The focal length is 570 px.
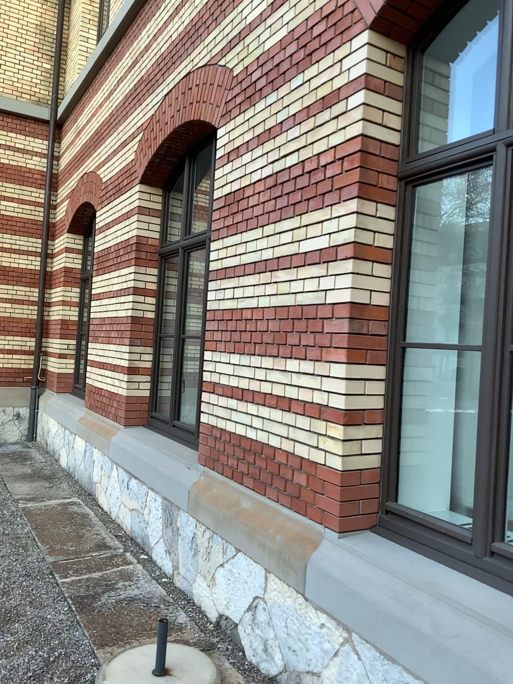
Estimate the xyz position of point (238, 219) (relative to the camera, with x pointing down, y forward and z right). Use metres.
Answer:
(-0.74, 3.61, -0.11)

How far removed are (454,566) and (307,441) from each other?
0.90 m

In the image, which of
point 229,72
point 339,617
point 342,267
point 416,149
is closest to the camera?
point 339,617

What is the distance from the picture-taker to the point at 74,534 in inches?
179

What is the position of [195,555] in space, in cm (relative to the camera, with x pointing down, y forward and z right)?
(144, 369, -39)

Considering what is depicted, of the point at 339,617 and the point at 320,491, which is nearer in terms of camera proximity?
the point at 339,617

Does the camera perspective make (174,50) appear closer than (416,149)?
No

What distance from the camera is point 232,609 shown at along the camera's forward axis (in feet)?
10.5

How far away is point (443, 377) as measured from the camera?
2.97 metres

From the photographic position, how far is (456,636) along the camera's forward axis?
191 centimetres

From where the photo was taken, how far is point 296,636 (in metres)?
2.63

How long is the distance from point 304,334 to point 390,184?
0.84m

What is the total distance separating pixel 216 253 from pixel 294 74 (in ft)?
3.96

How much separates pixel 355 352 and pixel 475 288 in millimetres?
929

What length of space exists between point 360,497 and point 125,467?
8.95 ft

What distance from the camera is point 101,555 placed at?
4.22 metres

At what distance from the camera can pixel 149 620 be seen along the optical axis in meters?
3.30

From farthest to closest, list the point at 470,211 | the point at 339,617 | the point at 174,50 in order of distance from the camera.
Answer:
the point at 174,50
the point at 470,211
the point at 339,617

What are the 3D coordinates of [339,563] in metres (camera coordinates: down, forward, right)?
(0.99, 2.44, 0.36)

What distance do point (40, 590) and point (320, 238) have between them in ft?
9.47

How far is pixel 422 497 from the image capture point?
9.74 feet

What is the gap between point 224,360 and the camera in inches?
144

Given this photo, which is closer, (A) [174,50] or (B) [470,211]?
(B) [470,211]
